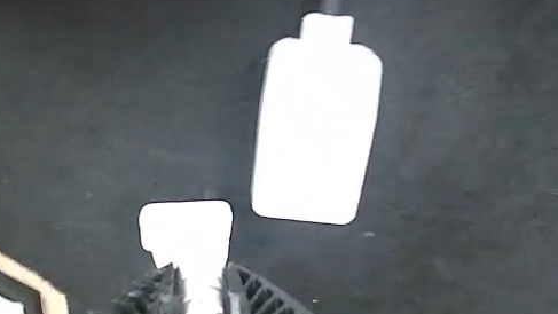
Lengthwise, the smooth white rectangular socket @ (316, 135) comes in at around 0.06 meters.
For the smooth white rectangular socket @ (316, 135), the width is 0.03 meters.
Looking through the camera, the smooth white rectangular socket @ (316, 135) is about 0.14 meters away.
